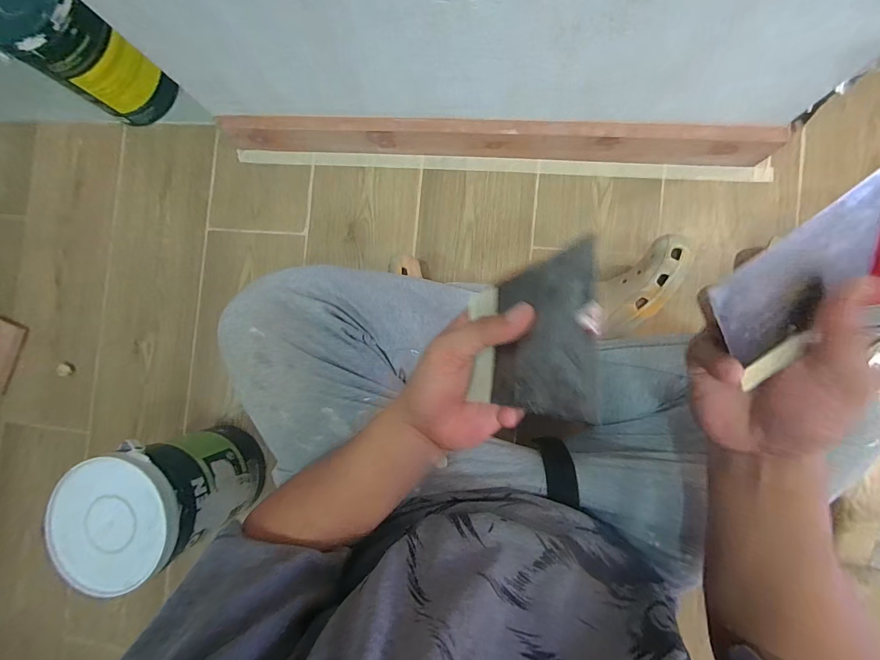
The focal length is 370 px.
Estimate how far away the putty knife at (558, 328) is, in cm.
23.8
